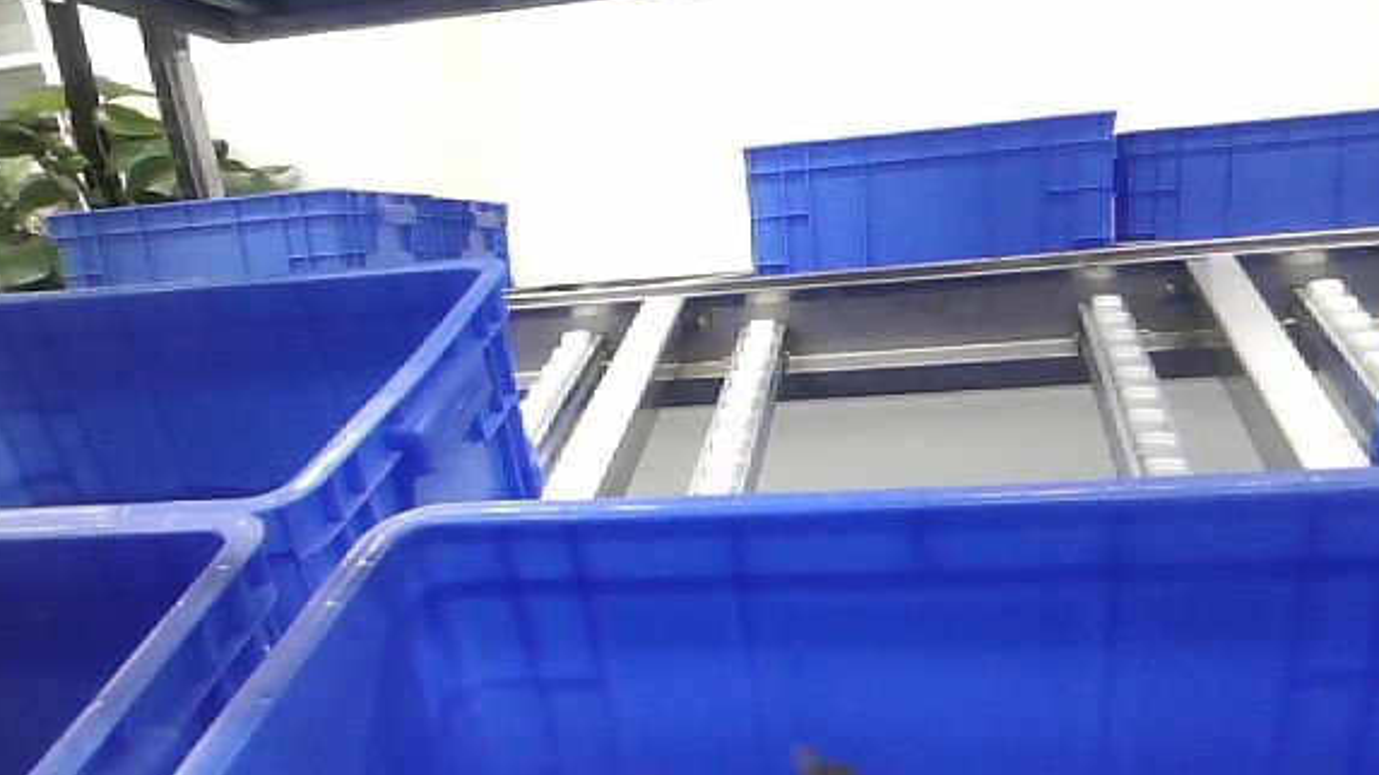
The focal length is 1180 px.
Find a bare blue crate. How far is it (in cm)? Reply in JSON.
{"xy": [309, 232], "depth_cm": 159.7}
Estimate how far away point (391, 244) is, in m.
1.713
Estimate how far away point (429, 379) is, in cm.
64.0
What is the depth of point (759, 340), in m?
1.067
